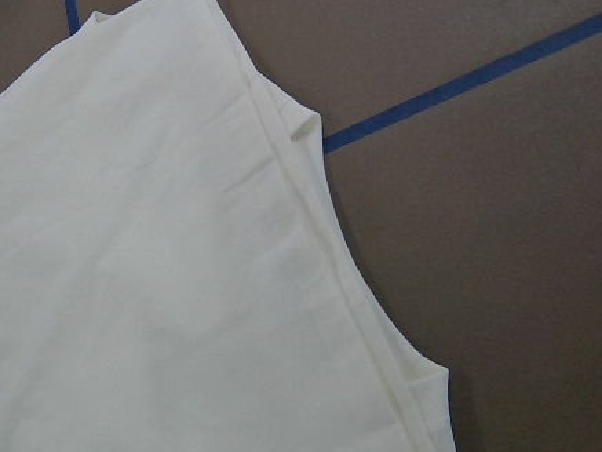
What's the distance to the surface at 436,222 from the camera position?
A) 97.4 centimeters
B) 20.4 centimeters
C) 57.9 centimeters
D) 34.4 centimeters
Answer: D)
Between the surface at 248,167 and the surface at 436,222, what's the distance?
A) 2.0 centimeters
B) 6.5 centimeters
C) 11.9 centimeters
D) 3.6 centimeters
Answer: C)
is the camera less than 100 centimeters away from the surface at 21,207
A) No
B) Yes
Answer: B)
